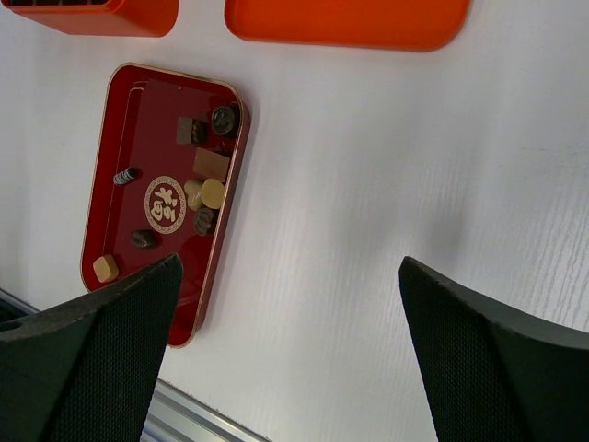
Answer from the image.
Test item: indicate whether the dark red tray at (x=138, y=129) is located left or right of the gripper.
left

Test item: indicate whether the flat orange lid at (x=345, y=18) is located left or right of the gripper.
right

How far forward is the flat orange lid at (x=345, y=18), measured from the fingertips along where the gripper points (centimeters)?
19.1 centimeters

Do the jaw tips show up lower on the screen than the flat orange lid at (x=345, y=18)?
yes

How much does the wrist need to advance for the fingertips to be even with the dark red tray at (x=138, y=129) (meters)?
0.216 meters

